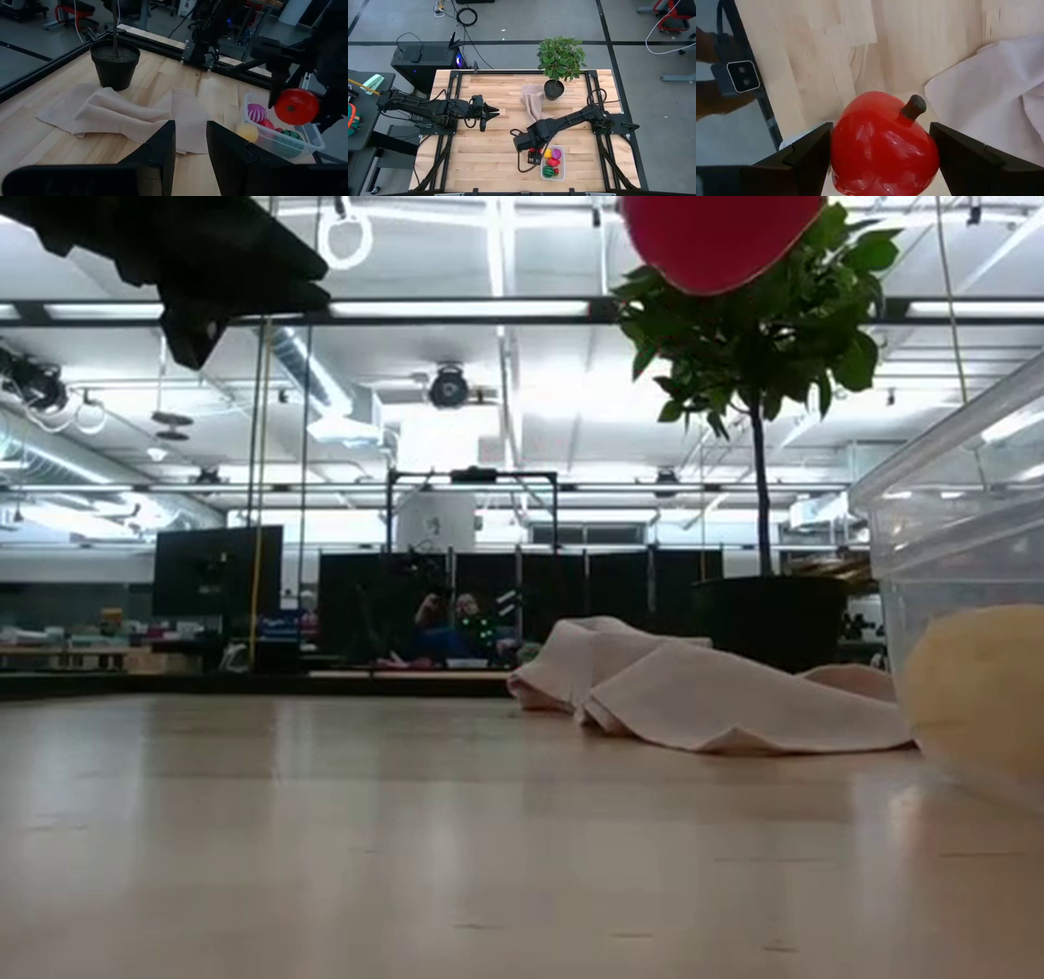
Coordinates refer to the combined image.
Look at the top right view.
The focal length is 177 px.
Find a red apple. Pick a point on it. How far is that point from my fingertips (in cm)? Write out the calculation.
Where the fingertips would meet: at (885, 129), depth ≈ 10.9 cm
Red apple: at (883, 144), depth ≈ 7.4 cm
Forward = object depth − fingertip depth = 7.4 − 10.9 = -3.5 cm
Right of the fingertips ≈ -0.5 cm
Down from the fingertips ≈ 0.0 cm
Straight-line distance = √(forward² + right² + down²) = √((-3.5)² + (-0.5)² + 0.0²) = 3.5 cm
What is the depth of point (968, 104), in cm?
25.5
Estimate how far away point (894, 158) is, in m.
0.074
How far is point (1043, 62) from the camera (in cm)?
19.9
